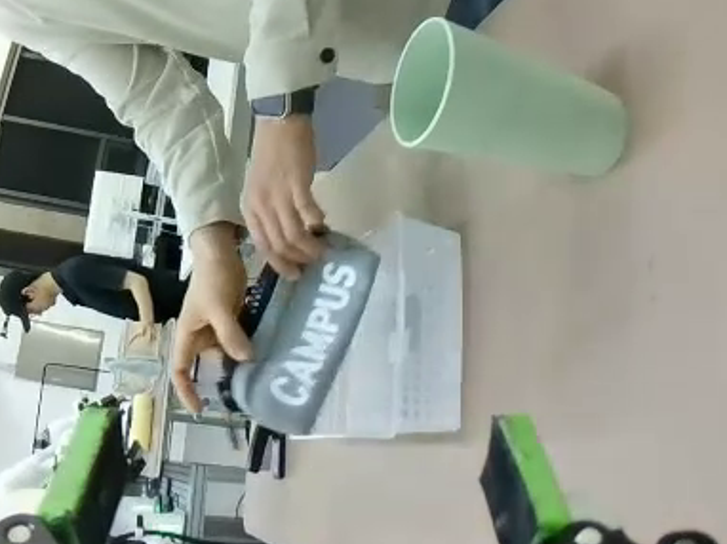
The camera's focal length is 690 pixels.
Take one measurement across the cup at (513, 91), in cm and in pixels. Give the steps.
True size ≈ 7.3 cm
Endpoints: (499, 160), (521, 53)
Apparent size = √((521 − 499)² + (160 − 53)²) = 109 px
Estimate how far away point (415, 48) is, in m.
0.467
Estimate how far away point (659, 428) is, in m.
0.369
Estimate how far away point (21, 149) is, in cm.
589.4
